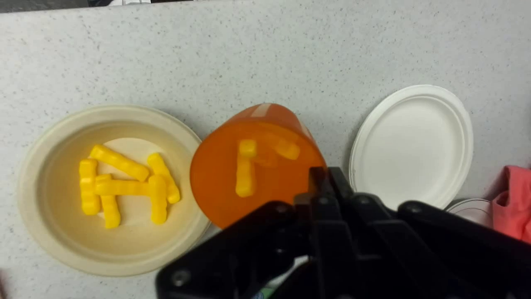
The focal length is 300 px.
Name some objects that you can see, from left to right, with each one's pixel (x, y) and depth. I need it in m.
1. beige paper bowl: [48, 189]; 0.256 m
2. yellow candy piece: [91, 203]; 0.282 m
3. yellow candy piece: [100, 153]; 0.275 m
4. yellow candy piece: [112, 215]; 0.290 m
5. yellow candy piece: [112, 187]; 0.280 m
6. yellow candy piece: [155, 160]; 0.293 m
7. yellow candy piece: [157, 187]; 0.290 m
8. yellow candy piece: [247, 148]; 0.171 m
9. yellow candy piece: [288, 150]; 0.175 m
10. white oval paper plate: [417, 144]; 0.395 m
11. white oval paper plate: [478, 211]; 0.450 m
12. pink cloth: [512, 208]; 0.437 m

